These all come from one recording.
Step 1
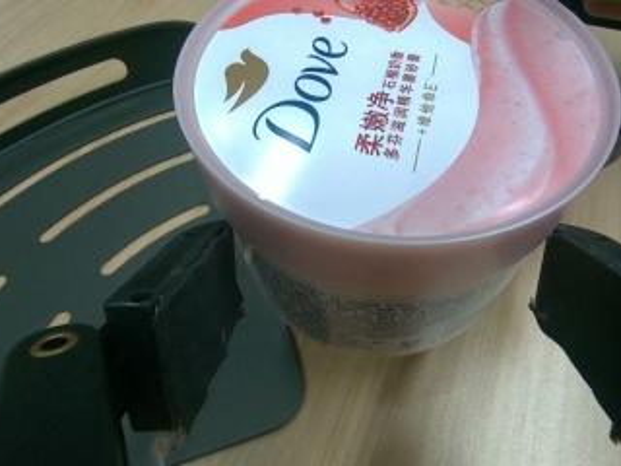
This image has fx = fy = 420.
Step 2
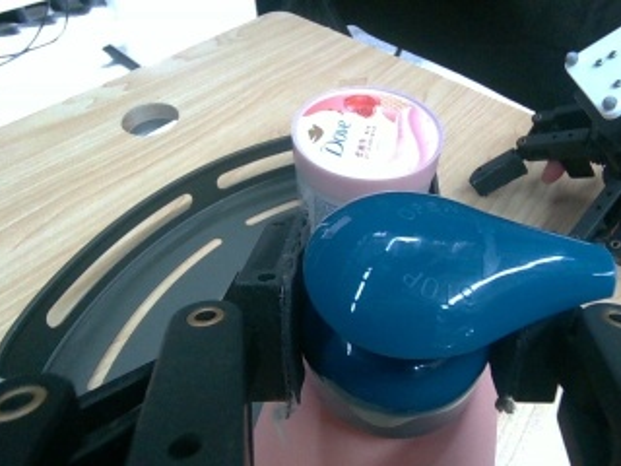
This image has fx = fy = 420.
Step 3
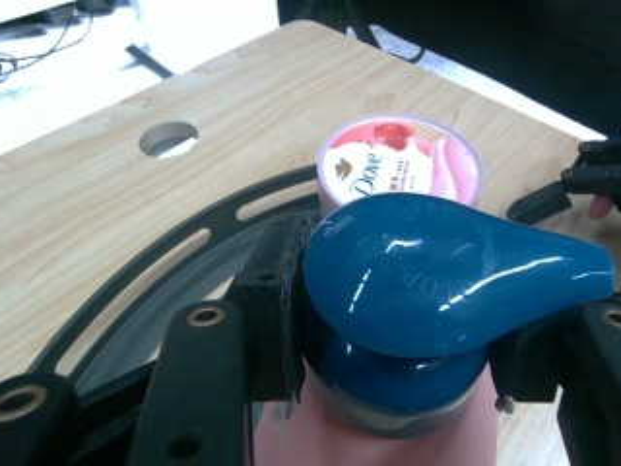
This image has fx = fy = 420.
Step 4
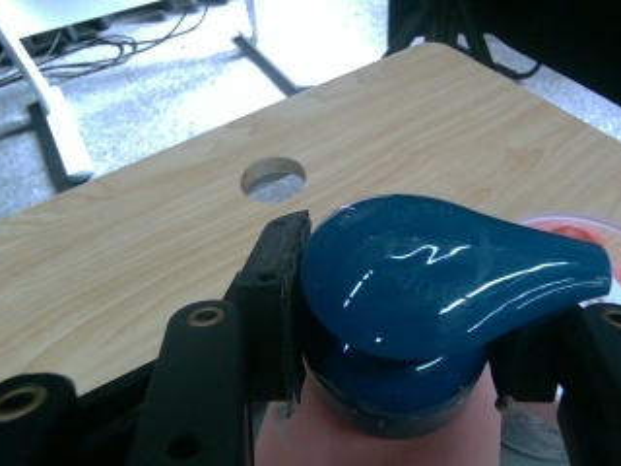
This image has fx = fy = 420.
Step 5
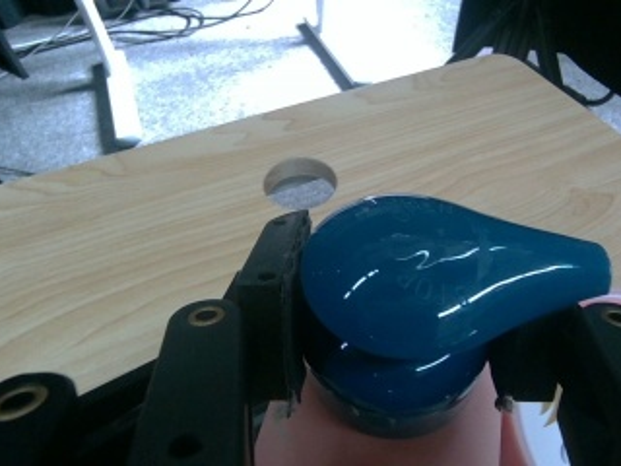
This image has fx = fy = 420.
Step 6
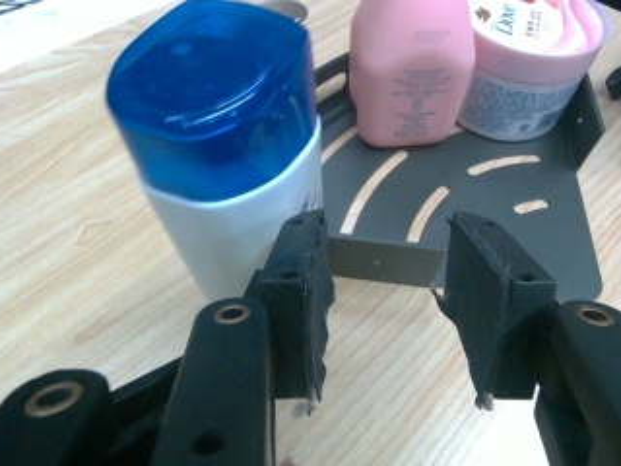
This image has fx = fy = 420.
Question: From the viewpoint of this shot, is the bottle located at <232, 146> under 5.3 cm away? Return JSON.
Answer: {"result": false}

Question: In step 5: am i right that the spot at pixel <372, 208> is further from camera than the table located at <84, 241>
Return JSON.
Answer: {"result": false}

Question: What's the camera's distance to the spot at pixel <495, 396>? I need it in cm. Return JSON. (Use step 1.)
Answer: {"result_cm": 15.3}

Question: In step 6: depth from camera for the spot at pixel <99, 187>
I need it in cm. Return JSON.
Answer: {"result_cm": 28.4}

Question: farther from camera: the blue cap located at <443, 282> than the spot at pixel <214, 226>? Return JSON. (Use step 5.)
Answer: {"result": false}

